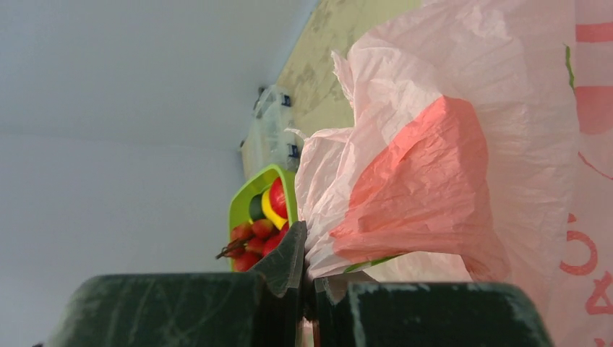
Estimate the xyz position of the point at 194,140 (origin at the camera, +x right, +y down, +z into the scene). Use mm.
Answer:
(-359, -113, 948)

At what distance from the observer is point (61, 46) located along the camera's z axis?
1.942 ft

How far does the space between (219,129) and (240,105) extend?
121mm

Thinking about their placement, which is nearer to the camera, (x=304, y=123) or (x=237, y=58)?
(x=304, y=123)

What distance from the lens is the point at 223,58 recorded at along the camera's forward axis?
699 millimetres

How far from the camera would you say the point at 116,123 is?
0.81 meters

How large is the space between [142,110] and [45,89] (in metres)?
0.19

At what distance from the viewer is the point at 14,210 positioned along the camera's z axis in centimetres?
69.8

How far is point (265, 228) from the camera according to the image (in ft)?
2.00

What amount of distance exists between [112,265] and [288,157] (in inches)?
19.87

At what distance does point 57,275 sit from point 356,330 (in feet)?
2.90

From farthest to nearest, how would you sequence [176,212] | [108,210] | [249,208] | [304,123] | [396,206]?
[176,212] → [108,210] → [249,208] → [304,123] → [396,206]

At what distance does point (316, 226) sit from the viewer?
0.386 feet

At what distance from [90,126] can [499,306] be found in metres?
0.98

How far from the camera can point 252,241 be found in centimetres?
60.0

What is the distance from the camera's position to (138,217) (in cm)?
81.0

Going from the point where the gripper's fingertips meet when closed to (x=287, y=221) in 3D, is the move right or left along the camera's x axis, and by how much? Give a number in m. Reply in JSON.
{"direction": "left", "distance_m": 0.042}

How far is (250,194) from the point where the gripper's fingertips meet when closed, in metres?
0.58

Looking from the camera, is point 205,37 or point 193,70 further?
point 193,70

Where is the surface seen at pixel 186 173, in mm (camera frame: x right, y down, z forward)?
(-373, -14, 928)

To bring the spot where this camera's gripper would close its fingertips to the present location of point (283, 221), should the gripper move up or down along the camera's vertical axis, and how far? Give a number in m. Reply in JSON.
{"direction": "down", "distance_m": 0.052}

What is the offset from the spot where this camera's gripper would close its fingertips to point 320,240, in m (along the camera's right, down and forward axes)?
(0.005, -0.004, -0.037)

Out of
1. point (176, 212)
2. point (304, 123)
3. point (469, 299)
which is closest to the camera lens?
point (469, 299)

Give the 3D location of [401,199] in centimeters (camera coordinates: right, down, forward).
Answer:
(3.0, 0.7, 10.5)

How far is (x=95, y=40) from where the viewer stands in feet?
1.96

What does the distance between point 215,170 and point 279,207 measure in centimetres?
50.1

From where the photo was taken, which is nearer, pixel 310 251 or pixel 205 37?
pixel 310 251
